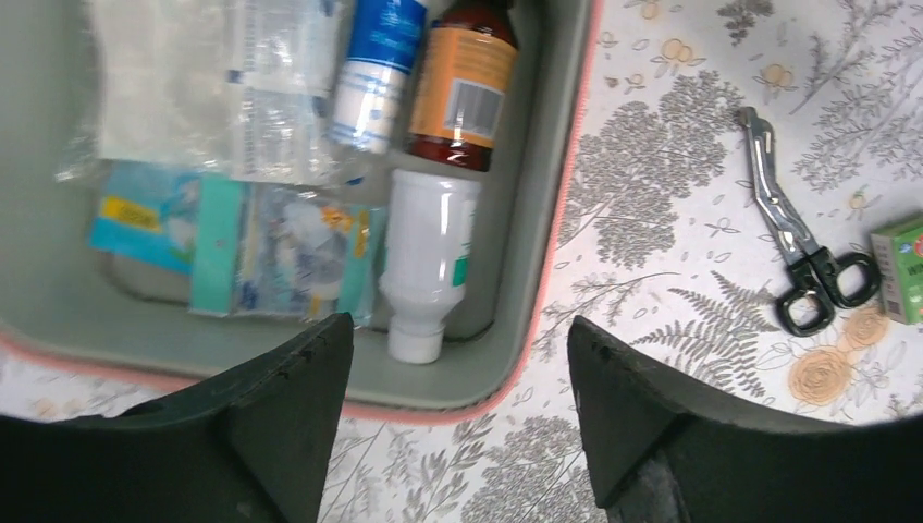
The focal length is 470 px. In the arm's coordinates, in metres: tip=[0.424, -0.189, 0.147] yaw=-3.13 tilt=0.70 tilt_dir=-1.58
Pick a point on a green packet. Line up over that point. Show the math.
Green packet: at (895, 239)
Spot straight below the gripper: (456, 272)
Gap right in the image: about 0.253 m
Gap up in the image: about 0.014 m
Image right, in the arm's axes = (cos(yaw), sin(yaw)) = (cos(-3.13), sin(-3.13)) = (-1.000, -0.012)
Image up, in the arm's axes = (-sin(yaw), cos(yaw)) = (0.012, -1.000)
Move = gap right * image right + gap up * image up = 0.253 * (-1.000, -0.012) + 0.014 * (0.012, -1.000) = (-0.253, -0.017) m
Goal = tip + move = (0.424, -0.189) + (-0.253, -0.017) = (0.171, -0.206) m
Length of the move = sqrt((-0.253)^2 + (-0.017)^2) = 0.254 m
Lined up before the move (within 0.02 m)? 0.254 >= 0.02, so no
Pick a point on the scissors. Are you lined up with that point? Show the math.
Scissors: at (815, 269)
Spot straight below the gripper: (456, 272)
Gap right in the image: about 0.218 m
Gap up in the image: about -0.006 m
Image right, in the arm's axes = (cos(yaw), sin(yaw)) = (cos(-3.13), sin(-3.13)) = (-1.000, -0.012)
Image up, in the arm's axes = (-sin(yaw), cos(yaw)) = (0.012, -1.000)
Move = gap right * image right + gap up * image up = 0.218 * (-1.000, -0.012) + (-0.006) * (0.012, -1.000) = (-0.218, 0.003) m
Goal = tip + move = (0.424, -0.189) + (-0.218, 0.003) = (0.206, -0.186) m
Length of the move = sqrt((-0.218)^2 + 0.003^2) = 0.218 m
Lined up (within 0.02 m)? 0.218 >= 0.02, so no
